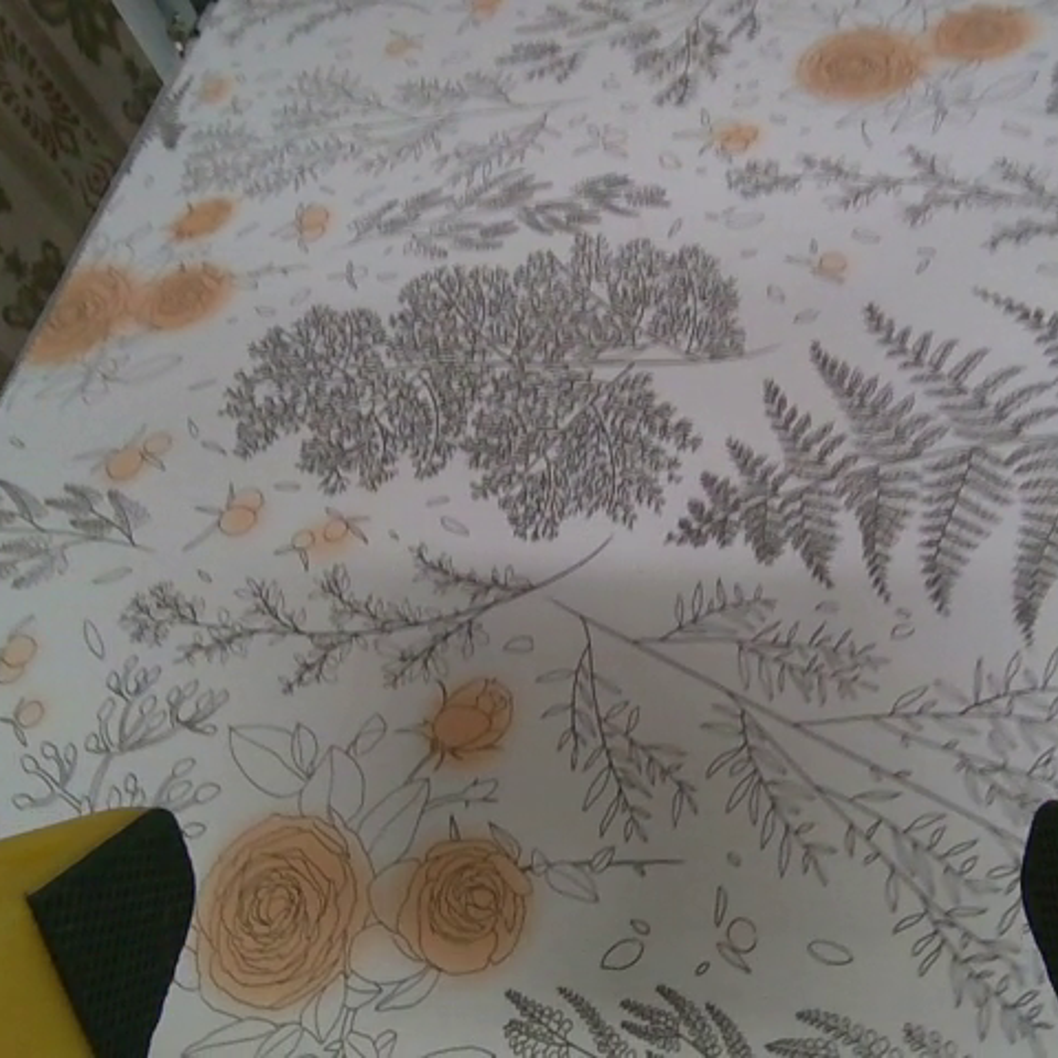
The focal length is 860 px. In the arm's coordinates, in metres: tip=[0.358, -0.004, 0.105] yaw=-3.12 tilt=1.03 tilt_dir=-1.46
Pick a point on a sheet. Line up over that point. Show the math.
Sheet: at (596, 472)
Where the gripper would land: (671, 945)
Offset right in the picture: about -0.013 m
Offset up in the picture: about 0.113 m
Picture right, in the arm's axes = (cos(yaw), sin(yaw)) = (cos(-3.12), sin(-3.12)) = (-1.000, -0.022)
Picture up, in the arm's axes = (-sin(yaw), cos(yaw)) = (0.022, -1.000)
Move = offset right * picture right + offset up * picture up = -0.013 * (-1.000, -0.022) + 0.113 * (0.022, -1.000) = (0.015, -0.113) m
Goal = tip + move = (0.358, -0.004) + (0.015, -0.113) = (0.373, -0.117) m
Length of the move = sqrt(0.015^2 + (-0.113)^2) = 0.114 m
Lined up before the move (within 0.02 m)? 0.114 >= 0.02, so no
